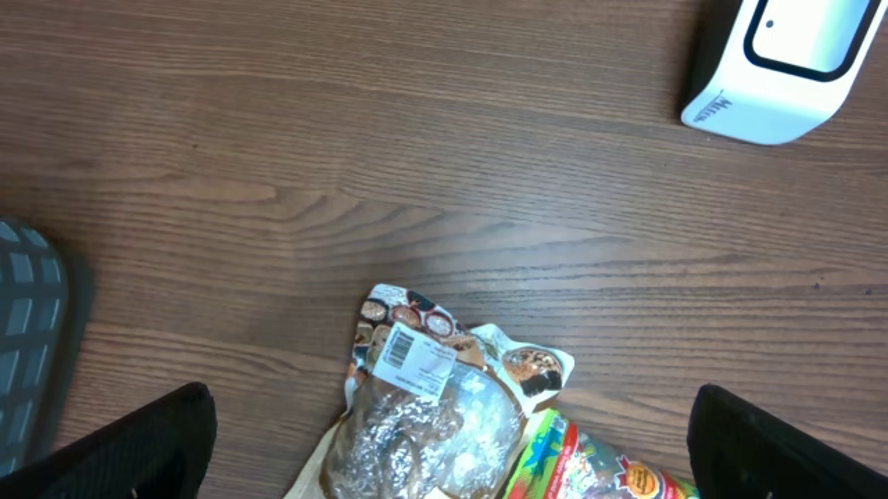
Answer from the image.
- in gripper-cam coordinates, is the white barcode scanner @ column 784, row 63 an up move or a down move?
- Up
- Side offset from my fingertips to the white barcode scanner @ column 784, row 63? I need it in meters. A rough figure will do.
- Right by 0.23 meters
- In the direction the gripper is pointing, how far off is the white barcode scanner @ column 784, row 63? I need it in meters. A rough figure will do.
- 0.25 meters
